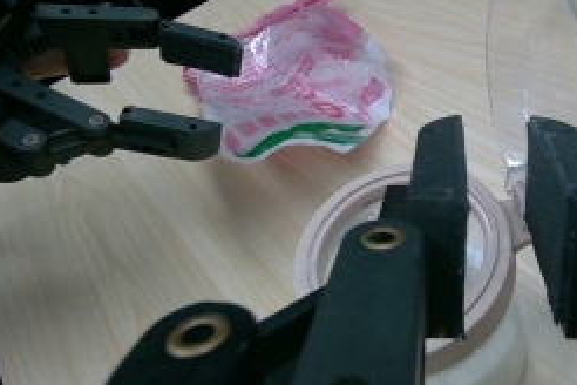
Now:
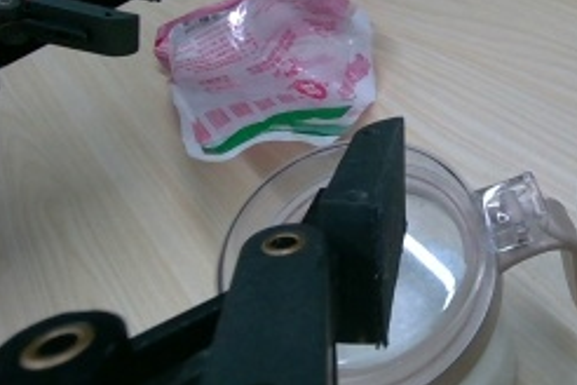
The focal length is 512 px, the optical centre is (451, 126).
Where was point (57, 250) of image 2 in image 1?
[97, 256]
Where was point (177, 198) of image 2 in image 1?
[207, 208]
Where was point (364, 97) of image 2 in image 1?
[378, 116]
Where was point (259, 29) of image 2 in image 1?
[280, 55]
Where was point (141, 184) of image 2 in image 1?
[173, 196]
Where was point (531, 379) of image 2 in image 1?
[538, 361]
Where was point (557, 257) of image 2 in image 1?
hidden
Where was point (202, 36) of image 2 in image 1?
hidden
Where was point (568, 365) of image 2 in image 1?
[571, 348]
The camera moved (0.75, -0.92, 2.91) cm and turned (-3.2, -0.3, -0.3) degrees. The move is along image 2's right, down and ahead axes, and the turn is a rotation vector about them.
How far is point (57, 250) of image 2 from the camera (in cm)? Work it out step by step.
Same point in image 1: (97, 256)
Lens distortion: small
Without the rotation = (97, 256) rotated by (3.2, 0.3, 0.3) degrees = (105, 224)
Disparity in x = 105 - 57 = 48 px
Pixels from centre = 105 - 451 = -346 px
Depth = (focal length * move right - pixels from centre * move ahead) / disparity = (512 * 0.75 - (-346) * 2.91) / 48 = (384 - (-1006.86)) / 48 = 1390.86 / 48 = 29.0 cm
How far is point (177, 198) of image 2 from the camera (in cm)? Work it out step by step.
Same point in image 1: (207, 208)
Lens distortion: small
Without the rotation = (207, 208) rotated by (3.2, 0.3, 0.3) degrees = (212, 177)
Disparity in x = 212 - 177 = 35 px
Pixels from centre = 212 - 451 = -239 px
Depth = (focal length * move right - pixels from centre * move ahead) / disparity = (512 * 0.75 - (-239) * 2.91) / 35 = (384 - (-695.49)) / 35 = 1079.49 / 35 = 30.8 cm
